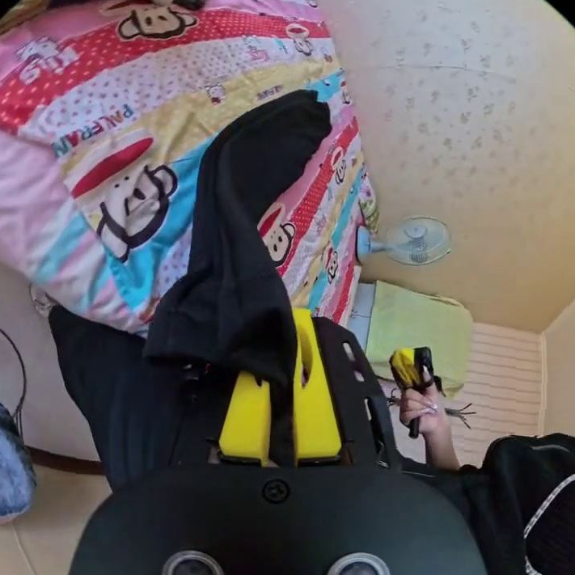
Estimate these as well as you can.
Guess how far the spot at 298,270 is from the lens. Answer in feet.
Around 2.8 feet.
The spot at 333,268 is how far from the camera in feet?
Roughly 3.9 feet from the viewpoint.
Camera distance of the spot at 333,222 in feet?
It's about 3.7 feet away.
